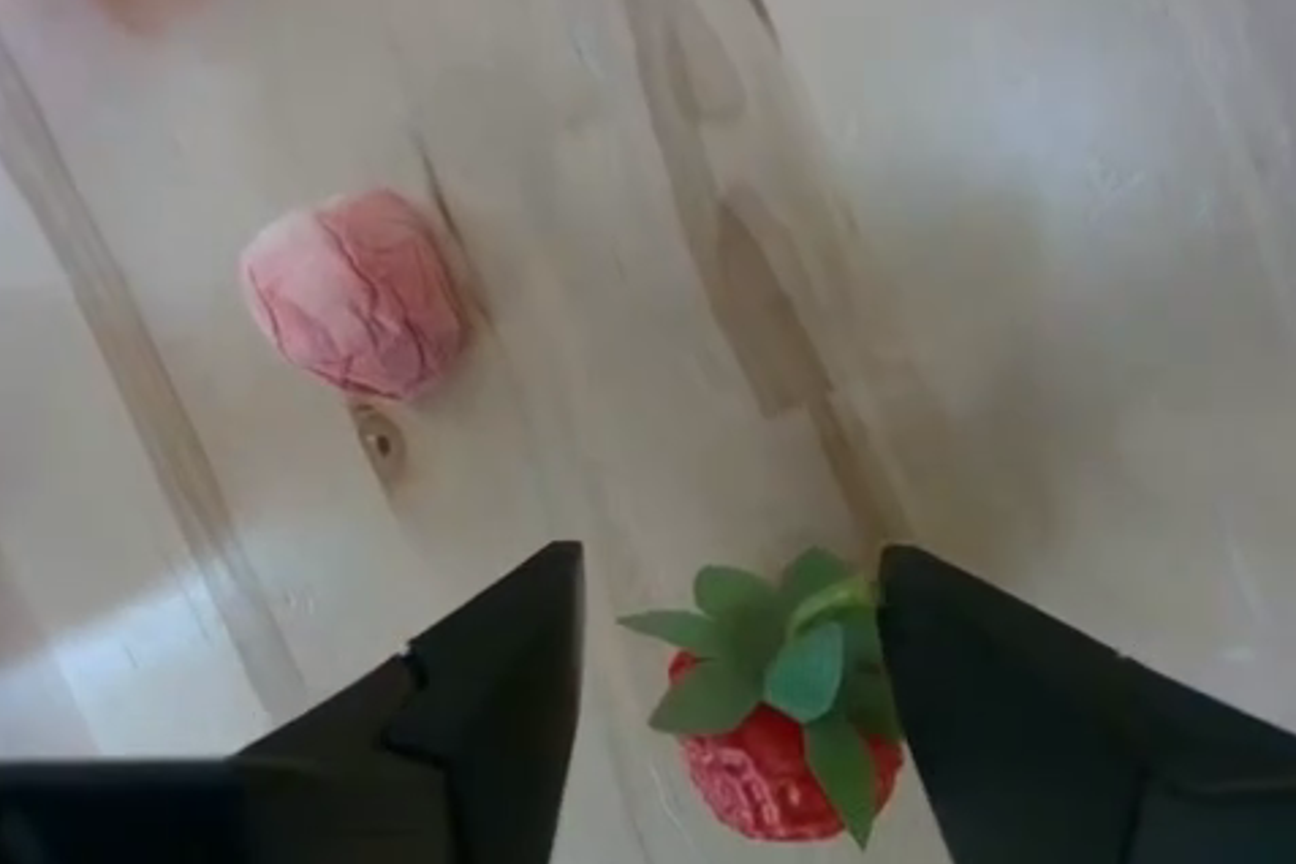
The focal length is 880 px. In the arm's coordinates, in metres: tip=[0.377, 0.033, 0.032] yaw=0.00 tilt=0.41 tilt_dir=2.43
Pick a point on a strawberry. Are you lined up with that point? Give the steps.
Strawberry: pixel (775, 707)
Where the gripper would land: (772, 540)
Error right in the picture ≈ 0.006 m
Error up in the picture ≈ -0.015 m
Picture right, in the arm's axes = (cos(yaw), sin(yaw)) = (cos(0.00), sin(0.00)) = (1.000, 0.000)
Picture up, in the arm's axes = (-sin(yaw), cos(yaw)) = (0.000, 1.000)
Move = error right · picture right + error up · picture up = 0.006 · (1.000, 0.000) + (-0.015) · (0.000, 1.000) = (0.006, -0.015) m
Target = tip + move = (0.377, 0.033) + (0.006, -0.015) = (0.383, 0.018) m
Distance to move = √(0.006² + (-0.015)²) = 0.016 m
Lined up (within 0.02 m)? 0.016 < 0.02, so yes
